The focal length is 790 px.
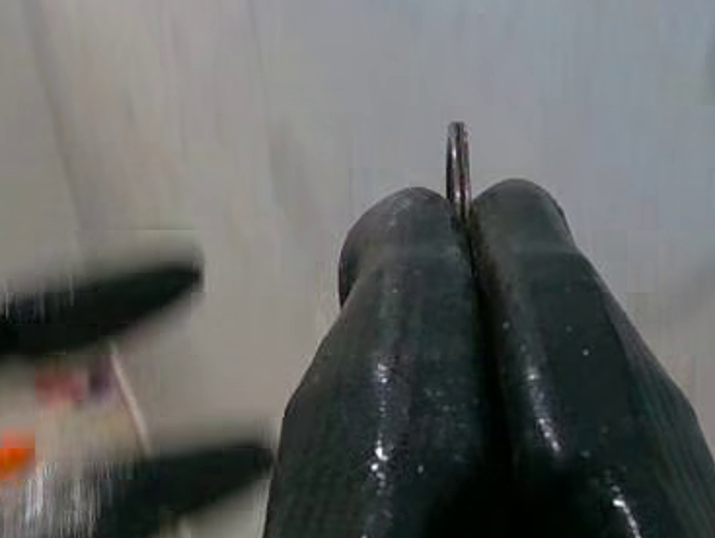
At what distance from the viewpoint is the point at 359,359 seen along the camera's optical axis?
0.064 m

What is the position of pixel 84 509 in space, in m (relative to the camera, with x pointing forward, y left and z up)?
(0.176, 0.057, -0.050)

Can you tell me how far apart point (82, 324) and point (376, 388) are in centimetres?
18.9

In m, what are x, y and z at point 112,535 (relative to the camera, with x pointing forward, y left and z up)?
(0.176, 0.051, -0.055)

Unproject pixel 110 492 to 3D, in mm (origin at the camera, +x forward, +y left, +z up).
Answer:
(179, 53, -47)

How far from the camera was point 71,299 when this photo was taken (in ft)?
0.759

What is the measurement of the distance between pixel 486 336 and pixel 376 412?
0.015 meters

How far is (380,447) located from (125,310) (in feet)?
0.640

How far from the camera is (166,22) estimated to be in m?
0.558

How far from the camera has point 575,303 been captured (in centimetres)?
6.7

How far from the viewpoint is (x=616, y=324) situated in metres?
0.067

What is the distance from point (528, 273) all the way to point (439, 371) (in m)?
0.015

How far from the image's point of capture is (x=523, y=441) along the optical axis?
60 mm

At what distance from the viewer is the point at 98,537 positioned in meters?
0.175

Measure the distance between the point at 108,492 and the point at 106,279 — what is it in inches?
3.14

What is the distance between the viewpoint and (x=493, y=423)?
2.46 inches

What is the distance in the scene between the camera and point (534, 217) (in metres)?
0.091
